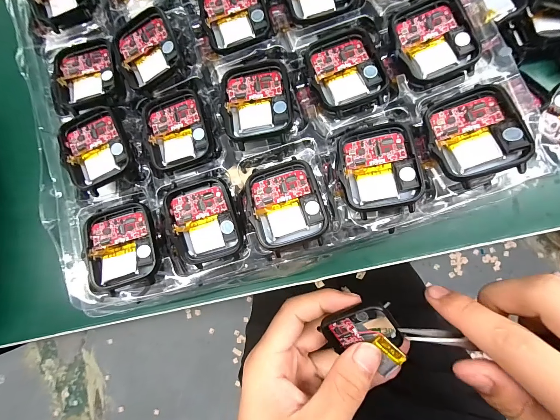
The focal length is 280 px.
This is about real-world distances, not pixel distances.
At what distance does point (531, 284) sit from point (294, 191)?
0.122m

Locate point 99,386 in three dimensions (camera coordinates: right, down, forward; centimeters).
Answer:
(-58.6, 57.3, 90.4)

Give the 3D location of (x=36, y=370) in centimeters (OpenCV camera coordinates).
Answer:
(-82.1, 54.0, 93.7)

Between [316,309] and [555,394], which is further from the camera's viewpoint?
[316,309]

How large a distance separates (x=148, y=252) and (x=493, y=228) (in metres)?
0.219

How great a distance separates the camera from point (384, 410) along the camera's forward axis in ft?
0.972

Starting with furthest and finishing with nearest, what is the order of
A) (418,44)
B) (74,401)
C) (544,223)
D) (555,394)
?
(74,401) > (544,223) > (418,44) > (555,394)

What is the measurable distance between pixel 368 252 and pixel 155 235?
139 millimetres

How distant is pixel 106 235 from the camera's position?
6.15 inches

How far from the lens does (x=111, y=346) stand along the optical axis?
92.6 cm

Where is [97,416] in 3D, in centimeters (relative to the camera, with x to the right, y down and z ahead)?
(-58.4, 65.9, 89.1)

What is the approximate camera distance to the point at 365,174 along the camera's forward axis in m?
0.144

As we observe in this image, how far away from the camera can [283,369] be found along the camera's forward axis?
168 mm

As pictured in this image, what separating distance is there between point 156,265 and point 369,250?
0.138 m

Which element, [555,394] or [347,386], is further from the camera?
[347,386]

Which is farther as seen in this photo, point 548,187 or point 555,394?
point 548,187

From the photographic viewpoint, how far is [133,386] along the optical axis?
917mm

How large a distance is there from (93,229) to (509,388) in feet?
0.741

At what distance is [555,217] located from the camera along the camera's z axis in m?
0.183

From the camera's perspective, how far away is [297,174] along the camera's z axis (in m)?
0.149

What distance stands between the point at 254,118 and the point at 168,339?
1.004 metres

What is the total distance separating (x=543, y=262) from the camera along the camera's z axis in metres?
0.830

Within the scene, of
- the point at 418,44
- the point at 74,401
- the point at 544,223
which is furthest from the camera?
the point at 74,401
